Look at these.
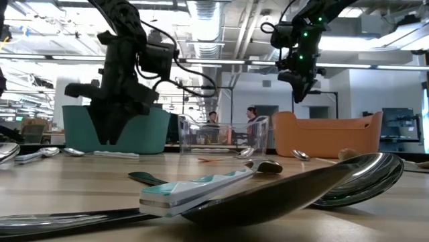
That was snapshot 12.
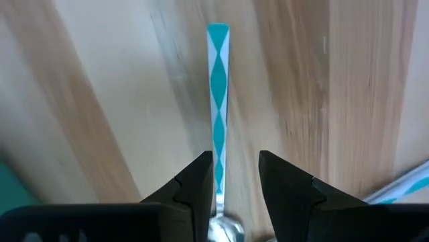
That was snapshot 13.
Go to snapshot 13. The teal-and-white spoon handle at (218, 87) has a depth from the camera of 11.3 cm.
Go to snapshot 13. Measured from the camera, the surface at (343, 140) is 13.7 cm away.
